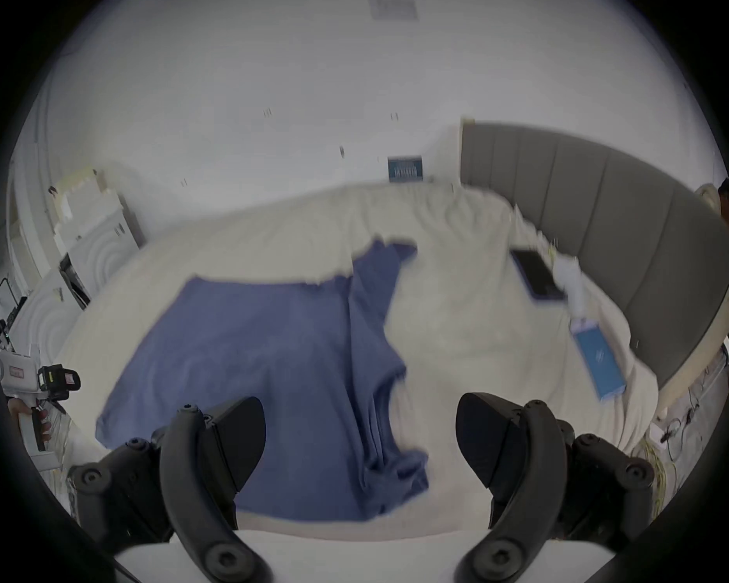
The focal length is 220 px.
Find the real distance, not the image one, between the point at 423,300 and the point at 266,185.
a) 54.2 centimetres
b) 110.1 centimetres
b)
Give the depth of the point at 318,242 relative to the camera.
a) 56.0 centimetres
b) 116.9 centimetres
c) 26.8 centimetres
a)
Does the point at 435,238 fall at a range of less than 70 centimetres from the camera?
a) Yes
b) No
a)
